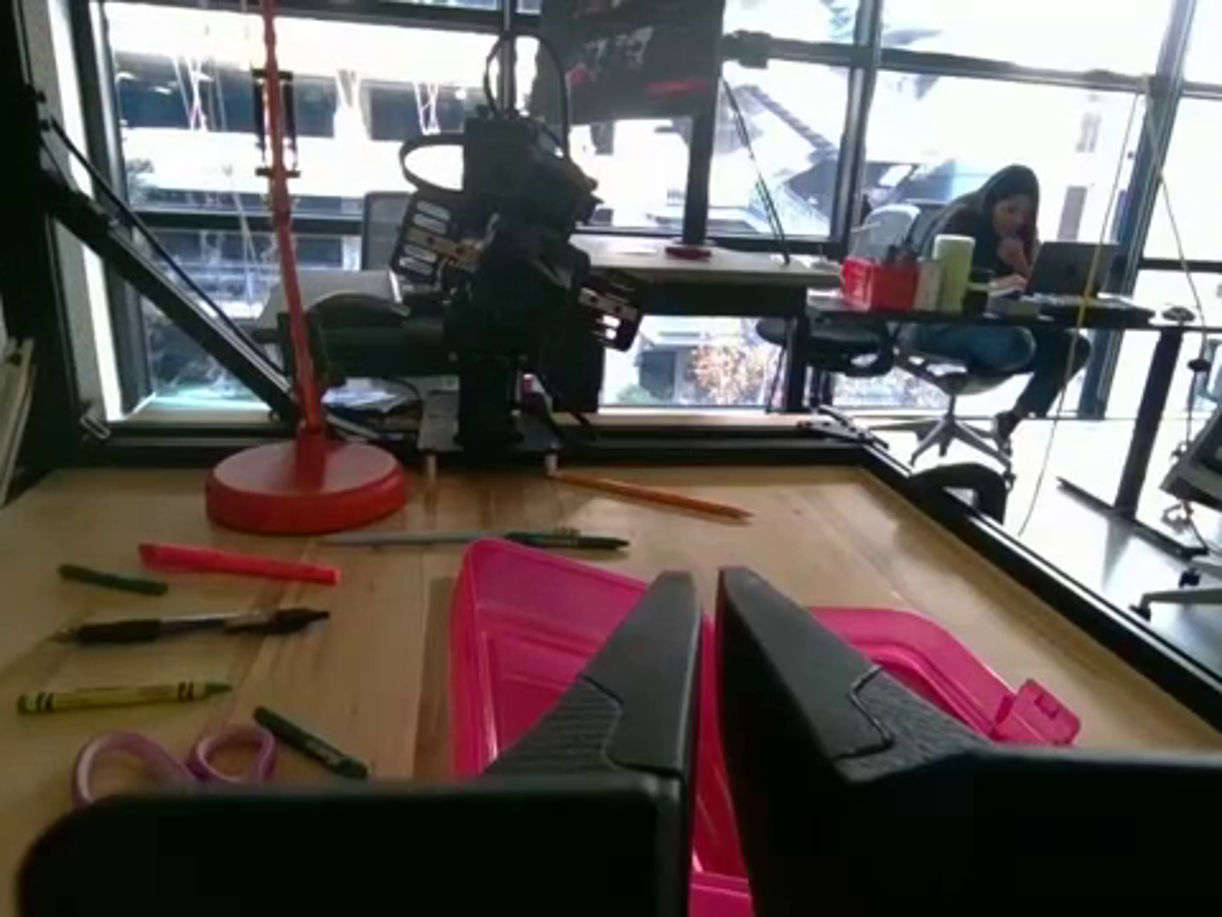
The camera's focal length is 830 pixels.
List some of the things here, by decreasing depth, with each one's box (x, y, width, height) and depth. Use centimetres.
gray office chair: [873, 334, 140, 147]; 261.7 cm
black laptop: [1023, 242, 133, 84]; 249.4 cm
red basket: [843, 257, 76, 54]; 237.8 cm
red round stand: [206, 436, 201, 99]; 60.5 cm
red marker: [140, 543, 201, 43]; 52.4 cm
black pen: [51, 606, 277, 38]; 46.3 cm
yellow crayon: [18, 680, 214, 36]; 38.6 cm
black pen: [252, 706, 117, 73]; 37.8 cm
pink scissors: [71, 723, 206, 84]; 35.2 cm

